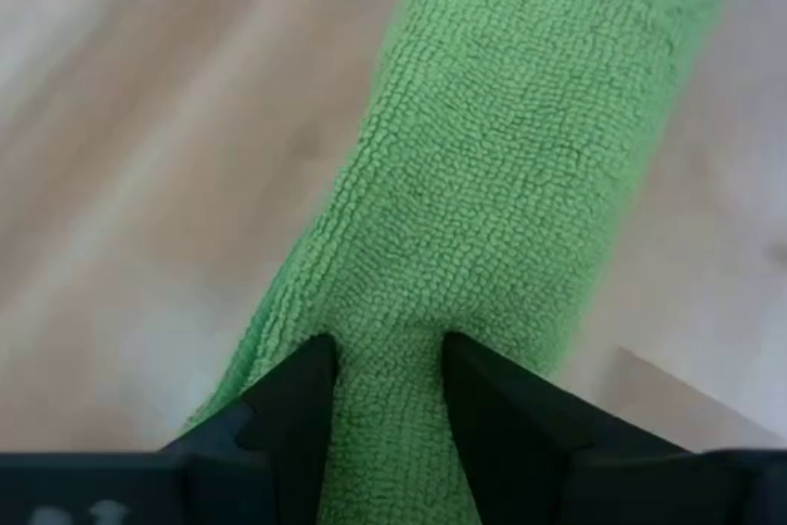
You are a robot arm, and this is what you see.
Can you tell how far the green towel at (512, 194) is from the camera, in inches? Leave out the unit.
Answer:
4.5
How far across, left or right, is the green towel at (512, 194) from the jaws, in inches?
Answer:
right by 1.2
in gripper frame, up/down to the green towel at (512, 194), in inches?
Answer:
up by 1.3
